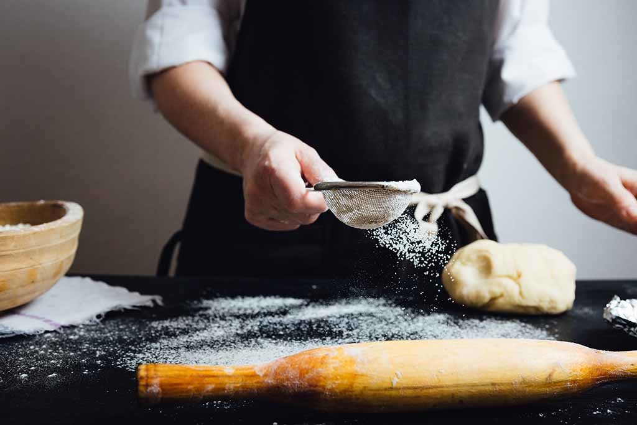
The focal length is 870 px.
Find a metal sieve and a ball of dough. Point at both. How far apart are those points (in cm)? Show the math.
Metal sieve: at (365, 201), depth ≈ 87.8 cm
Ball of dough: at (511, 277), depth ≈ 101.7 cm
Offset across the image ≈ 19.9 cm
Depth offset = 101.7 - 87.8 = 13.9 cm
Total distance = √(offset across the image² + depth offset²) = √(19.9² + 13.9²) = 24.3 cm
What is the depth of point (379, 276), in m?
0.96
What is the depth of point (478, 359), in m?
0.76
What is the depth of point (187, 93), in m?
1.10
